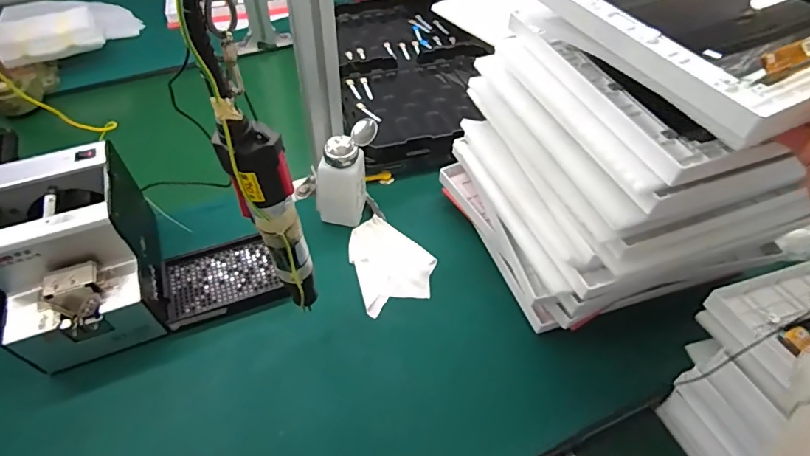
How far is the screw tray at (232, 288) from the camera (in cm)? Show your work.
Endpoints: (166, 324), (285, 288)
Real size ≈ 14.8 cm
Size in the image = √((285 − 166)² + (324 − 288)²) = 124 px
Focal length ≈ 450 px
Distance from the camera = focal length × real size ÷ size in the image = 450 × 14.8 ÷ 124 = 53.7 cm
